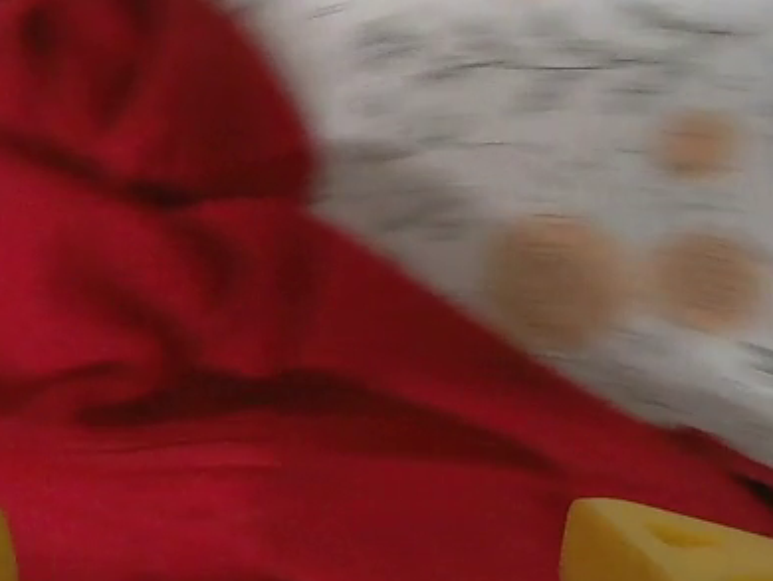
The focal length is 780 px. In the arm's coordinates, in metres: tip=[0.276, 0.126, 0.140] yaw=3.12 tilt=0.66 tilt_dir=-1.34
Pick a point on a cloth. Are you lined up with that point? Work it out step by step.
Cloth: pixel (284, 484)
Spot straight below the gripper: (361, 473)
Gap right in the image ≈ -0.017 m
Gap up in the image ≈ -0.002 m
Image right, in the arm's axes = (cos(yaw), sin(yaw)) = (cos(3.12), sin(3.12)) = (-1.000, 0.022)
Image up, in the arm's axes = (-sin(yaw), cos(yaw)) = (-0.022, -1.000)
Move = gap right × image right + gap up × image up = -0.017 × (-1.000, 0.022) + (-0.002) × (-0.022, -1.000) = (0.017, 0.002) m
Goal = tip + move = (0.276, 0.126) + (0.017, 0.002) = (0.293, 0.128) m
Length of the move = √(0.017² + 0.002²) = 0.017 m
Lined up (within 0.02 m)? 0.017 < 0.02, so yes
